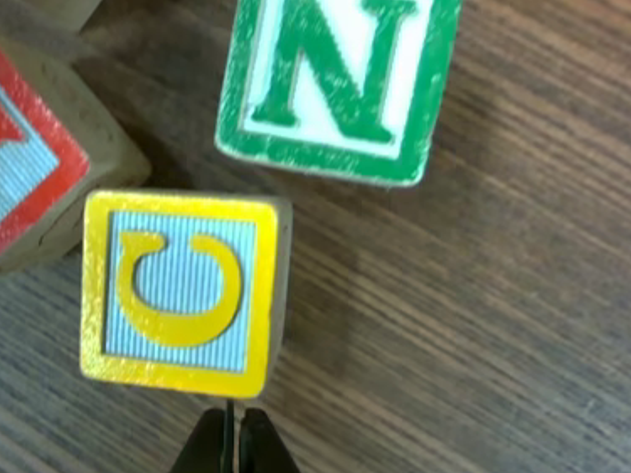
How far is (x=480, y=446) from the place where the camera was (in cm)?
11.1

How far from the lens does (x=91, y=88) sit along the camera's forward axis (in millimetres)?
106

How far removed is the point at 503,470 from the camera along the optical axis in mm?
111

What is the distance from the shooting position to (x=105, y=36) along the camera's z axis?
105mm

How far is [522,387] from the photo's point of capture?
110mm

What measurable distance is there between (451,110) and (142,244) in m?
0.063

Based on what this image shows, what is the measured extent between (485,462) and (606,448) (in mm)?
22

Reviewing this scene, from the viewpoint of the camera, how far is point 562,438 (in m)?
0.110

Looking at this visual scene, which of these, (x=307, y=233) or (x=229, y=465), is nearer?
(x=229, y=465)

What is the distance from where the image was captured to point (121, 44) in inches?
4.14

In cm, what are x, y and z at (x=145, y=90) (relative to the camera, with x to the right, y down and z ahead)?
(-3.4, -3.0, 10.6)

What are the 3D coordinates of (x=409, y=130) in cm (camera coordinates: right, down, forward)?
(1.2, -1.4, 7.6)

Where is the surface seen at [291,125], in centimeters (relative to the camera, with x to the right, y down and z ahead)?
(-0.4, -1.5, 7.6)

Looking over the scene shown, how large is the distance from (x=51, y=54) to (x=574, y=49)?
0.328 ft

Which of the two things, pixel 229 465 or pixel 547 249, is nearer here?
pixel 229 465

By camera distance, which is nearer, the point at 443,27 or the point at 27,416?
the point at 443,27

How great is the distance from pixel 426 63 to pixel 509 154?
1.49 inches

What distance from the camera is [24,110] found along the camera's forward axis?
7.7 cm

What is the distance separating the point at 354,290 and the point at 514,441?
4.2 cm

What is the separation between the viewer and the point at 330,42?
0.246 feet

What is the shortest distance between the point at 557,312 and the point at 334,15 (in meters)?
0.069
